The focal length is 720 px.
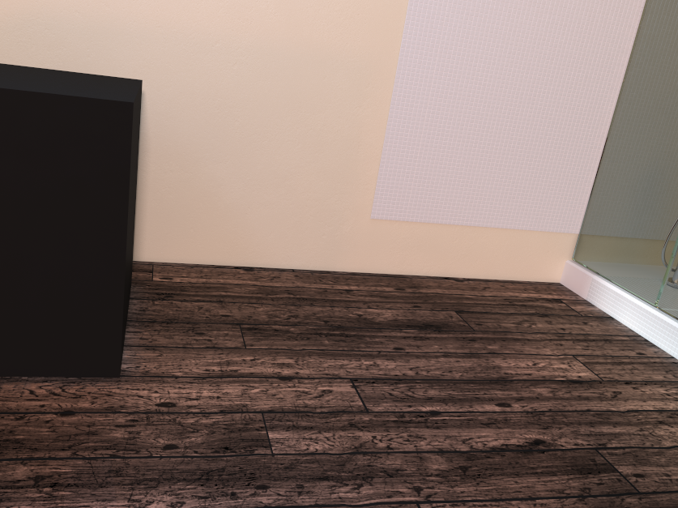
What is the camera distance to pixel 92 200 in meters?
1.84

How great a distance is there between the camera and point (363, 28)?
2.96 m

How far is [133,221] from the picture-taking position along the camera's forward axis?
2.45 m

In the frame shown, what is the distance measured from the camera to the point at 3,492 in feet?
4.92

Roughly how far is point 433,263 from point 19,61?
1.92 metres

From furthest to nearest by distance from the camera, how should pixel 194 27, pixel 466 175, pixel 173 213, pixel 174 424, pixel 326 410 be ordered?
pixel 466 175 → pixel 173 213 → pixel 194 27 → pixel 326 410 → pixel 174 424

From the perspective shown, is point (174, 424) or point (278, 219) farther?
point (278, 219)

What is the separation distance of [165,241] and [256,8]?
1.02 meters

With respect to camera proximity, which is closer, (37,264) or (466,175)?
(37,264)

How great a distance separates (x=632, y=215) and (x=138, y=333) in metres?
2.12

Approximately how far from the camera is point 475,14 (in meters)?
3.04

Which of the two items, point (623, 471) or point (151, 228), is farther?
point (151, 228)

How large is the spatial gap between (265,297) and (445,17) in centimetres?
138

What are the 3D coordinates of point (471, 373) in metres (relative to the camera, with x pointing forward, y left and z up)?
(2.37, -0.44, -0.40)

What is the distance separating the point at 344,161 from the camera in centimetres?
311

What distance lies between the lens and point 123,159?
71.9 inches

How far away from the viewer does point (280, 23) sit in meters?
2.88

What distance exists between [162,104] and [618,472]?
6.92 ft

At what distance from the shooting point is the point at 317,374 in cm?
222

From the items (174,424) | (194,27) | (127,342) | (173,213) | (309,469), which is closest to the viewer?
(309,469)

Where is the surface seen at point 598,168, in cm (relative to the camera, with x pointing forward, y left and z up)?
(339, -122, 40)

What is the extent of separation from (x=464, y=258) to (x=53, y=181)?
208 centimetres

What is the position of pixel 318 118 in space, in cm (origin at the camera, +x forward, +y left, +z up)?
(303, 8, 57)
